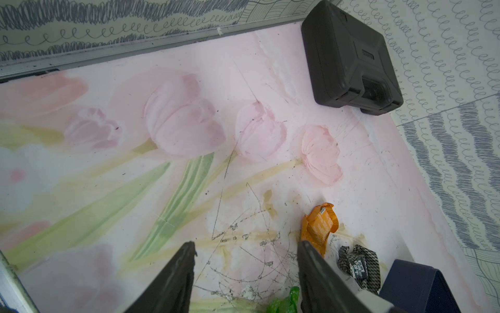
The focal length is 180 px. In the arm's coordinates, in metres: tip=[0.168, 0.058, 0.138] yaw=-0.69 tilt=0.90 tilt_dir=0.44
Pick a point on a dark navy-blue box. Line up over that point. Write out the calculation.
Dark navy-blue box: pixel (422, 287)
Where the gripper would land: (195, 232)
Gap right in the image: about 0.365 m
Gap up in the image: about -0.089 m
Image right, in the arm's axes = (cos(yaw), sin(yaw)) = (cos(-0.69), sin(-0.69)) = (0.771, -0.637)
Image up, in the arm's axes = (-sin(yaw), cos(yaw)) = (0.637, 0.771)
Move = gap right * image right + gap up * image up = 0.365 * (0.771, -0.637) + (-0.089) * (0.637, 0.771) = (0.225, -0.301) m
Goal = tip + move = (0.168, 0.058) + (0.225, -0.301) = (0.393, -0.243) m
Length of the move = sqrt(0.225^2 + (-0.301)^2) = 0.376 m
Already lined up (within 0.02 m)? 0.376 >= 0.02, so no
